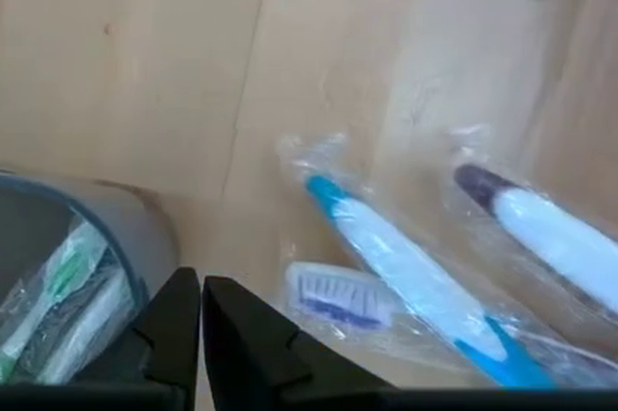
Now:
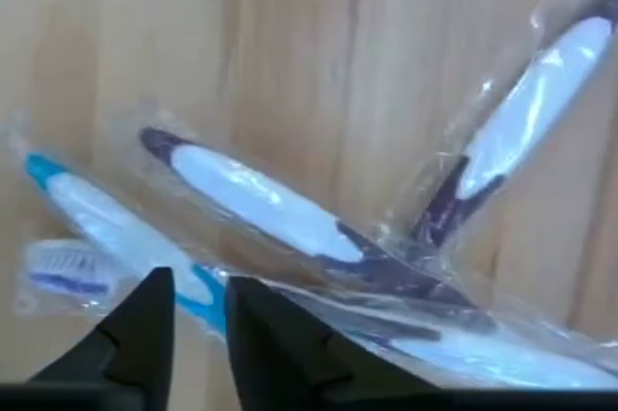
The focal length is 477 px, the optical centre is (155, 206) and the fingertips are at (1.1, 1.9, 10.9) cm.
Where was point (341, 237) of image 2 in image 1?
out of view
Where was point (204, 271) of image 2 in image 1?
[497, 324]
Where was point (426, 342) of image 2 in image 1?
out of view
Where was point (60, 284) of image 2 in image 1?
[324, 312]
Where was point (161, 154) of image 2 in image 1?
[479, 195]
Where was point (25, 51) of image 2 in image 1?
[315, 66]
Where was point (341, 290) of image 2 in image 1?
out of view
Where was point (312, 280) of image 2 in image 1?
out of view
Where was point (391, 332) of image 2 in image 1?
out of view
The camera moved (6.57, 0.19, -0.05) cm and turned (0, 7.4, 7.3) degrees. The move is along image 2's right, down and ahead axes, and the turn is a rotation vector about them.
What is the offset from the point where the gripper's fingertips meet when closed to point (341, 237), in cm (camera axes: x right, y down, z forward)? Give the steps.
Match in image 1: out of view, so can't triangulate
Depth by eye ≈ 13.7 cm
Right of the camera = (x − centre x) × depth ÷ focal length = (341 − 155) × 13.7 ÷ 477 = 5.3 cm
Down from the camera = (y − centre y) × depth ÷ focal length = (237 − 206) × 13.7 ÷ 477 = 0.9 cm
Offset = (right, down, depth) − fingertips = (5.3, 0.9, 13.7) − (1.1, 1.9, 10.9) = (4.2, -1.0, 2.8) cm
Would the fingertips close on that exact spot? no
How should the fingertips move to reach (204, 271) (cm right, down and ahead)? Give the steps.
Match in image 1: (497, 324)
Lens distortion: small
Without the rotation = (497, 324) rotated by (0, -7.4, -7.3) degrees = (422, 277)
Shift in x = 422 − 204 = 218 px
Pixels from centre = 422 − 155 = 267 px
Depth = (focal length × move right − pixels from centre × move ahead) ÷ shift = (477 × 6.57 − 267 × (-0.05)) ÷ 218 = (3133.89 − (-13.35)) ÷ 218 = 3147.24 ÷ 218 = 14.4 cm
Right of the camera = (x − centre x) × depth ÷ focal length = (204 − 155) × 14.4 ÷ 477 = 1.5 cm
Down from the camera = (y − centre y) × depth ÷ focal length = (271 − 206) × 14.4 ÷ 477 = 2.0 cm
Offset = (right, down, depth) − fingertips = (1.5, 2.0, 14.4) − (1.1, 1.9, 10.9) = (0.4, 0.1, 3.5) cm
Would the fingertips close on that exact spot? no
